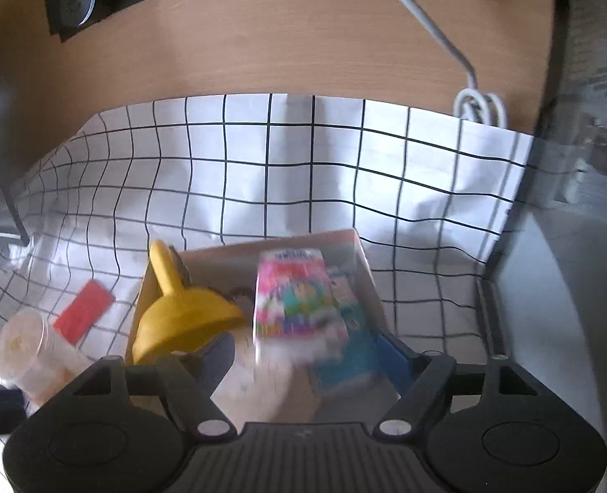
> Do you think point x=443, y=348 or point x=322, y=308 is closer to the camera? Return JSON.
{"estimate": "point x=322, y=308"}
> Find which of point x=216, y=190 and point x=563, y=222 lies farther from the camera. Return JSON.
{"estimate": "point x=216, y=190"}
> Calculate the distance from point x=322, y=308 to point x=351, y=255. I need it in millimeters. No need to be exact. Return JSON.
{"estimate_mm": 90}
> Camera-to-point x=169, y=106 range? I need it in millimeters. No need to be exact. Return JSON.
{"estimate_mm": 281}
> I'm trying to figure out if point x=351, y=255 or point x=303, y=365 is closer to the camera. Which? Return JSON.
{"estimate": "point x=303, y=365"}
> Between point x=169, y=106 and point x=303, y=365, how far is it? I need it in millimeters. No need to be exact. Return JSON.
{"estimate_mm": 286}
